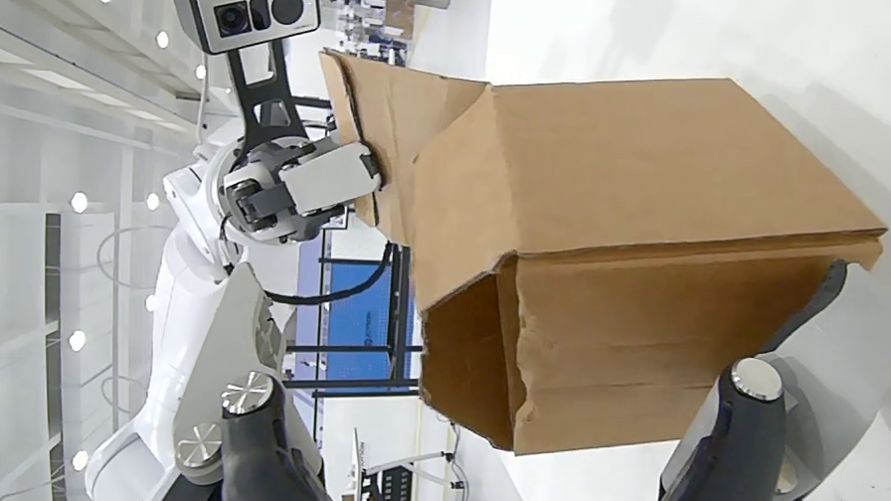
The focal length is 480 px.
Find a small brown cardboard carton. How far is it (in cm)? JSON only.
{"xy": [604, 245], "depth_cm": 10.2}
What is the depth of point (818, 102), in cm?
15.4
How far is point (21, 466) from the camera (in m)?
3.749
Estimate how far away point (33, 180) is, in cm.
386.0
